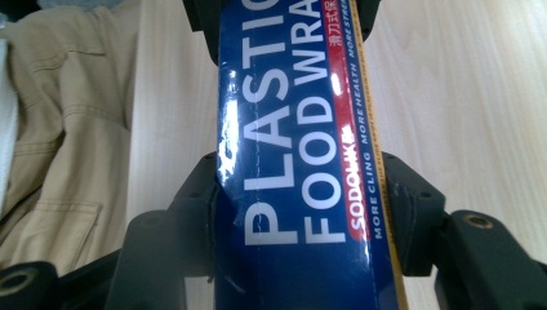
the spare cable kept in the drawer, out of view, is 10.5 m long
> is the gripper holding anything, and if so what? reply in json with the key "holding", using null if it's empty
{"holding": "blue box of plastic food wrap"}
> From the camera, how far is the box at (290, 83)? A rough figure will do.
~84 millimeters
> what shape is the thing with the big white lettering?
long and rectangular
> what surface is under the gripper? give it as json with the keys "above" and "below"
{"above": "gripper", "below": "light wood-grain tabletop"}
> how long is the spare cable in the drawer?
the spare cable is 10.5 m long.
